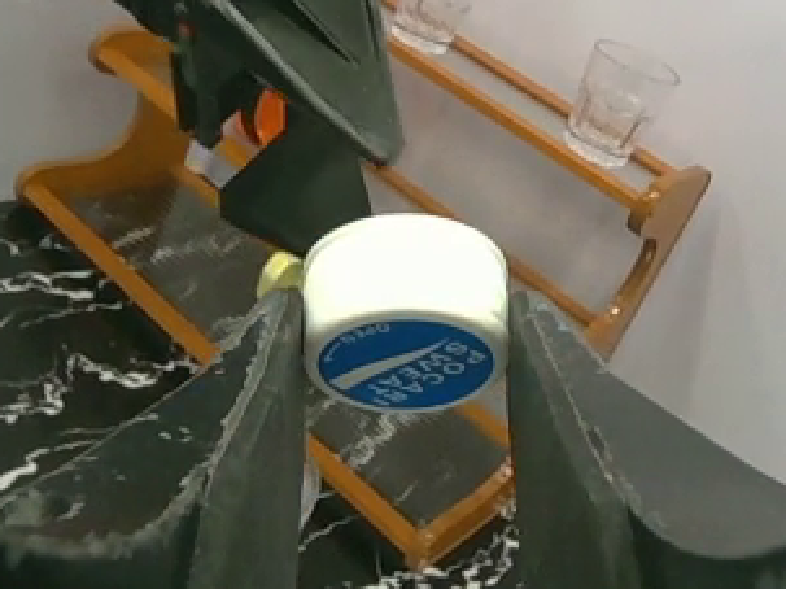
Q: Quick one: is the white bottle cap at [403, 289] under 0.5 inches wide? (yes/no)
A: No.
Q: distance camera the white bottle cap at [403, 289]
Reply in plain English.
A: Its depth is about 5.0 inches.
